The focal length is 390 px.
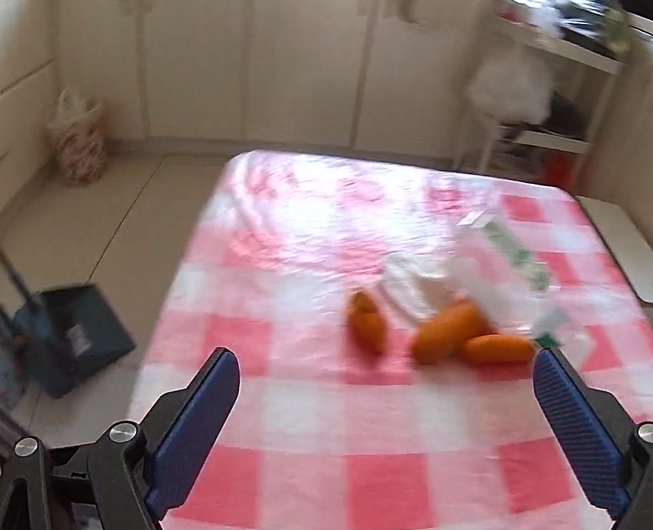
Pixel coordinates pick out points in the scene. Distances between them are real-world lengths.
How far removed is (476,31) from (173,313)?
110.1 centimetres

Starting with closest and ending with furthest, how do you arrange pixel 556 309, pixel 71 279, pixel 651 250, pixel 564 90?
pixel 556 309
pixel 651 250
pixel 71 279
pixel 564 90

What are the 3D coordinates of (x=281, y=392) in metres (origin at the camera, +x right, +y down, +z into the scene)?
(-0.034, 0.092, 0.274)

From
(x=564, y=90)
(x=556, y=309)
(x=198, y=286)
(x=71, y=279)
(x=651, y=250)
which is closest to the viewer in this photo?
(x=556, y=309)

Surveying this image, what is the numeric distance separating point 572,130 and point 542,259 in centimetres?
81.8

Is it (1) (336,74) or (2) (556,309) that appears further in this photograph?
(1) (336,74)

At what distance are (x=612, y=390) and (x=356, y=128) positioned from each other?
1.108 m

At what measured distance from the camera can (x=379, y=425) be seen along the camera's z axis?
26.0cm

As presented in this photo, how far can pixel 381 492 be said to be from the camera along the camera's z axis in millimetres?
222

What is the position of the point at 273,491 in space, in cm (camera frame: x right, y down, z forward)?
(-3.8, 14.3, 21.8)

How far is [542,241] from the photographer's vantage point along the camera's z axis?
0.426 m

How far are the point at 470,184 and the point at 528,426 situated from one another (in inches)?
13.68

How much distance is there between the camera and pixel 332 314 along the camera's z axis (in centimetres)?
33.2

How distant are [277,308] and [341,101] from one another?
0.987 meters

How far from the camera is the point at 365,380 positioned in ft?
0.940

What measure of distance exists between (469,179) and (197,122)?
3.350ft

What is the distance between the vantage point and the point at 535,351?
29.4 cm

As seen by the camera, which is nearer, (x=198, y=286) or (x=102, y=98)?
(x=198, y=286)

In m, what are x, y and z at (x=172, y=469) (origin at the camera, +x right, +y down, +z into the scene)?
(-0.036, 0.045, 0.074)

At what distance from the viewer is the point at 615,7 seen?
63.2 centimetres

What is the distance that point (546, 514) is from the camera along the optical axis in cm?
20.0

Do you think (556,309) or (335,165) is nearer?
(556,309)

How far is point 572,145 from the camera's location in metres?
0.938
